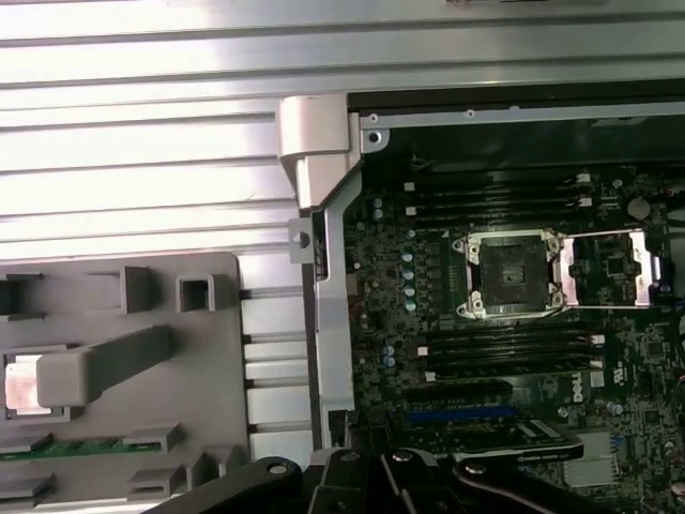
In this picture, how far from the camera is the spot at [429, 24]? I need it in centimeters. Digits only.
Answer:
39.1
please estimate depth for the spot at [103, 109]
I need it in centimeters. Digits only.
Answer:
38.1
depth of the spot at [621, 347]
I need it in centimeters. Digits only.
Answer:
36.5
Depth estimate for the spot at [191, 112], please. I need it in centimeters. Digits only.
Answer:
38.3
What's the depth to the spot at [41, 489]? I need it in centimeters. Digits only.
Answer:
35.6
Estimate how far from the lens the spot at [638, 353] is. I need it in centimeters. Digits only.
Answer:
36.5
